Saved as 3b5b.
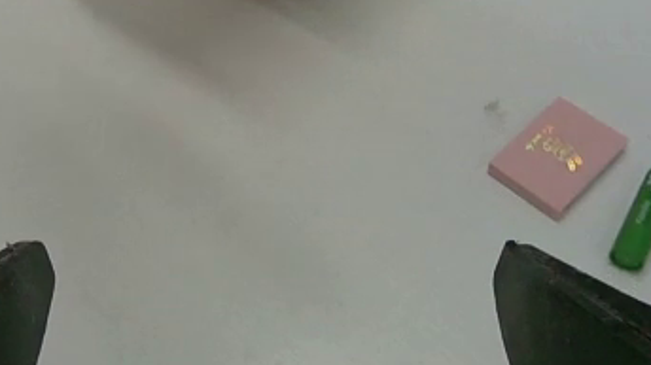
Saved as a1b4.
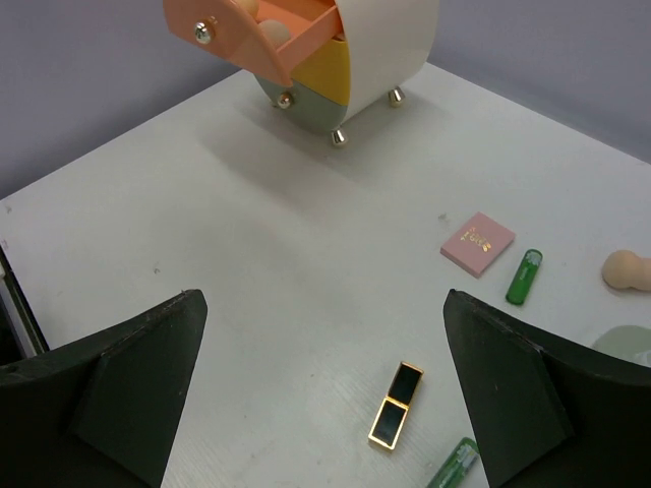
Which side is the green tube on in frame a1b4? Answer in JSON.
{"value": "right"}

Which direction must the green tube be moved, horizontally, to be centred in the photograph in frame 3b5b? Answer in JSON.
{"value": "left"}

